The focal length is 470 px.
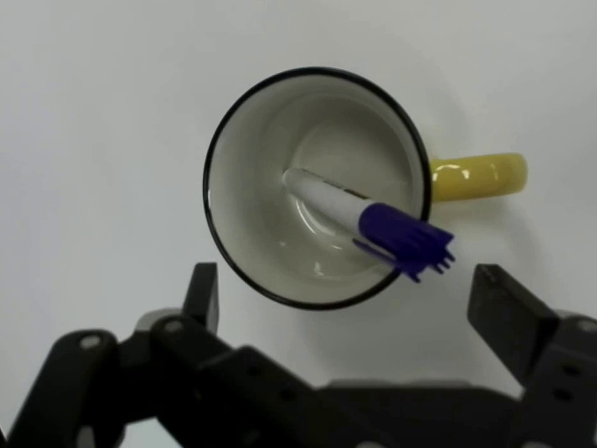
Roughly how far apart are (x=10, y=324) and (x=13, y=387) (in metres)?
0.059

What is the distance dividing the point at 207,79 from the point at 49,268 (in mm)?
209

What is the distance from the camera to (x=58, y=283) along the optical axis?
1.215ft

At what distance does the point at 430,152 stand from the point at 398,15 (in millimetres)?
74

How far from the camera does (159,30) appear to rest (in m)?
0.307

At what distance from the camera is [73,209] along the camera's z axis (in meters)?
0.355

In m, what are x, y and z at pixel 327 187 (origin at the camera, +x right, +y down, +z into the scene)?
(0.013, -0.017, 0.218)

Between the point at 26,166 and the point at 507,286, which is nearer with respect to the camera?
the point at 507,286

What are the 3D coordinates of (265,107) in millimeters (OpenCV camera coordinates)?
(-14, -50, 204)

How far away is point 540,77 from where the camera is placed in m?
0.233

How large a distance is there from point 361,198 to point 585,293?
0.126m

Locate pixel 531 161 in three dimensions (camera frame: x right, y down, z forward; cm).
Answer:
(11.2, -3.0, 23.8)

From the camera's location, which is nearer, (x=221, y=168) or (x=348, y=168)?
(x=221, y=168)

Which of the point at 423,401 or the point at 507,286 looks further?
the point at 507,286

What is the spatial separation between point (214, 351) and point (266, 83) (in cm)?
12.1

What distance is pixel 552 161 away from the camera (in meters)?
0.235

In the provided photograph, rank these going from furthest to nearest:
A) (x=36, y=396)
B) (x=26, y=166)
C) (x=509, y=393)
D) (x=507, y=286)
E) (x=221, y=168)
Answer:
1. (x=26, y=166)
2. (x=509, y=393)
3. (x=221, y=168)
4. (x=507, y=286)
5. (x=36, y=396)

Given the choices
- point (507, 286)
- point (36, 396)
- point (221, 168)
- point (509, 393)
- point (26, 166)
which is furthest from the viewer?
point (26, 166)

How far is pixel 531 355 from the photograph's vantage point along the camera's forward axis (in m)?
0.132

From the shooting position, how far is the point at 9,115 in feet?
1.211

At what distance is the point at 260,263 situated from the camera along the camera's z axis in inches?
8.39

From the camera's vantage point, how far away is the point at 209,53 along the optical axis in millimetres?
295

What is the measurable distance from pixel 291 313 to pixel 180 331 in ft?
0.614
